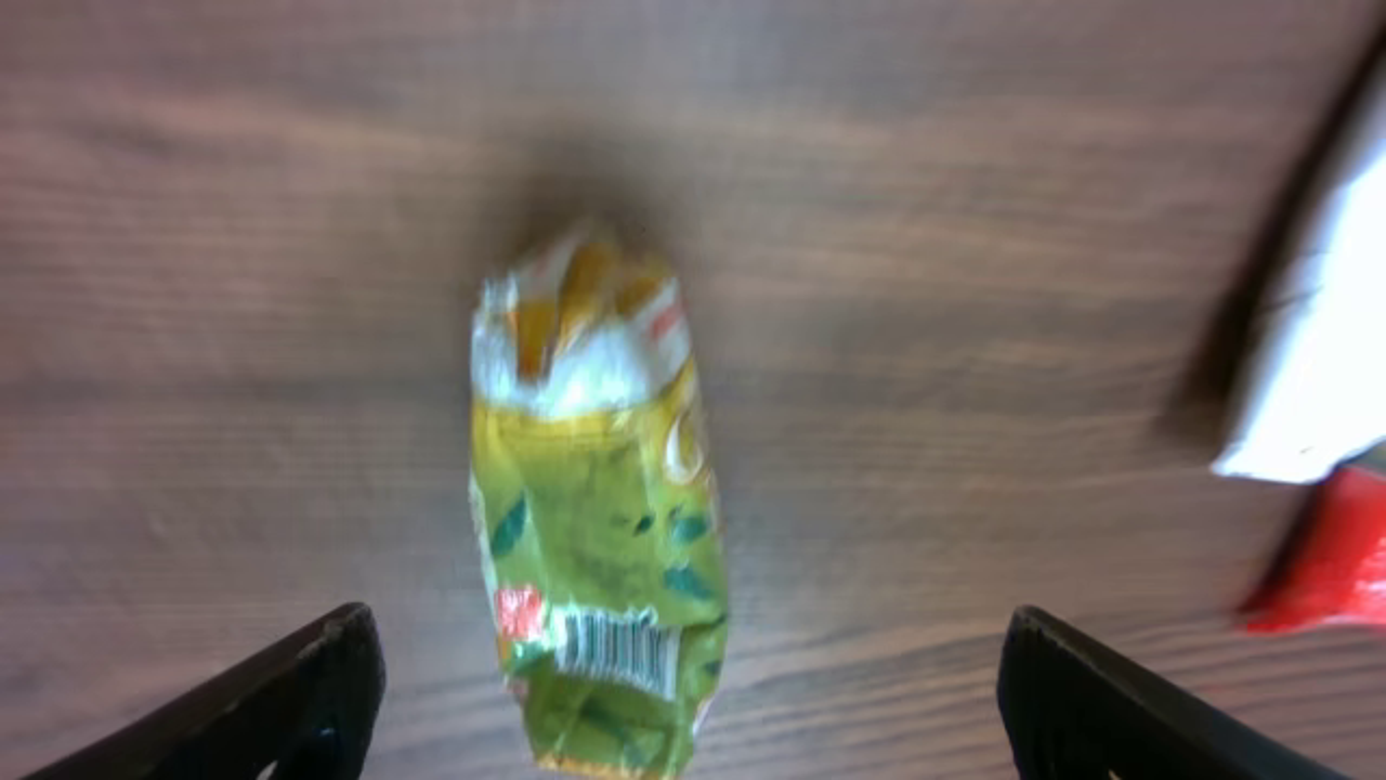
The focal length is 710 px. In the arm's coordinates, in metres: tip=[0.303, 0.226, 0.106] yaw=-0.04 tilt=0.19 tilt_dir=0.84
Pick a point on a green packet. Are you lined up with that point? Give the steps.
Green packet: pixel (594, 486)
Going straight down, the gripper lands at: (653, 467)
Offset right in the image ≈ -0.013 m
Offset up in the image ≈ -0.004 m
Image right, in the arm's axes = (cos(yaw), sin(yaw)) = (cos(-0.04), sin(-0.04)) = (0.999, -0.040)
Image up, in the arm's axes = (-sin(yaw), cos(yaw)) = (0.040, 0.999)
Move = offset right × image right + offset up × image up = -0.013 × (0.999, -0.040) + (-0.004) × (0.040, 0.999) = (-0.013, -0.003) m
Target = tip + move = (0.303, 0.226) + (-0.013, -0.003) = (0.290, 0.223) m
Distance to move = √((-0.013)² + (-0.003)²) = 0.013 m
Lined up (within 0.02 m)? 0.013 < 0.02, so yes
